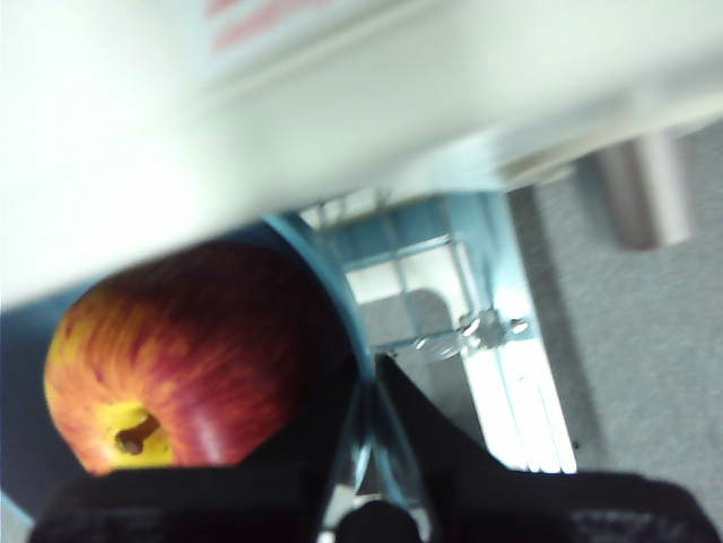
Pixel 220,371 to the apple at 188,350, how far?
Answer:
9mm
How far apart, point to point, are pixel 211,455 and pixel 36,325?
Answer:
77mm
Depth of the apple at 188,350 from the viewer?
Answer:
114mm
Ranking pixel 220,371 and pixel 556,95 by distance from the camera, which comes out farther?
Answer:
pixel 220,371
Which is closer to the camera if you compare pixel 36,325 and pixel 103,199?
Answer:
pixel 103,199
Distance, pixel 44,428 to pixel 103,199?
Answer:
123mm
From where this photo was taken, how far away is pixel 636,217?
Answer:
75mm
Which of the two, pixel 211,455 or pixel 44,428, is further from the camera?
Answer:
pixel 44,428
